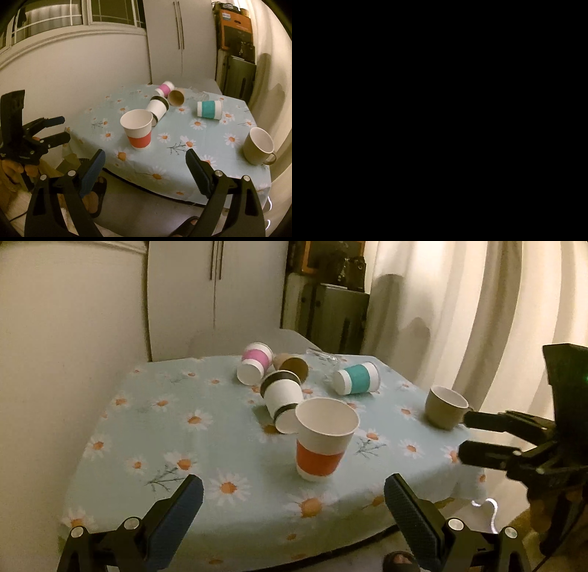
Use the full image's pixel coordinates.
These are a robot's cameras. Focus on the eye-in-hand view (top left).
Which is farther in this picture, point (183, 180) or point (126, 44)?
point (126, 44)

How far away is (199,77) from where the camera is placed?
0.89 m

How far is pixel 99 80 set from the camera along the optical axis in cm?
89.8

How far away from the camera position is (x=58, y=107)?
23.64 inches

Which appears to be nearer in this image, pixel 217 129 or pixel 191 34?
pixel 217 129

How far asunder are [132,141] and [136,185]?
0.46m

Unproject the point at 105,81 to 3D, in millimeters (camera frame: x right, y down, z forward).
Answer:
(-369, -371, 965)

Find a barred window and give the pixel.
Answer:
(72, 14)

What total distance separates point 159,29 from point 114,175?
1809 millimetres

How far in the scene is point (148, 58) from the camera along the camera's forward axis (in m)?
1.59

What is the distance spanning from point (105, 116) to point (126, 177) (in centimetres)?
25.4

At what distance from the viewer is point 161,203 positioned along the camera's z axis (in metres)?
0.48

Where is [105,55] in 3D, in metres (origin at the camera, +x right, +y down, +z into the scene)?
(-0.364, -0.607, 0.865)

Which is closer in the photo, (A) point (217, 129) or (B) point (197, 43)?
(A) point (217, 129)

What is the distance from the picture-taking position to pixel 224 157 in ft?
0.74

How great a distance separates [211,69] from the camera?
4.056 ft

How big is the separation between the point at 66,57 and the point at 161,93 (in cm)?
70.5

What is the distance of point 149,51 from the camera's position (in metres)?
1.49
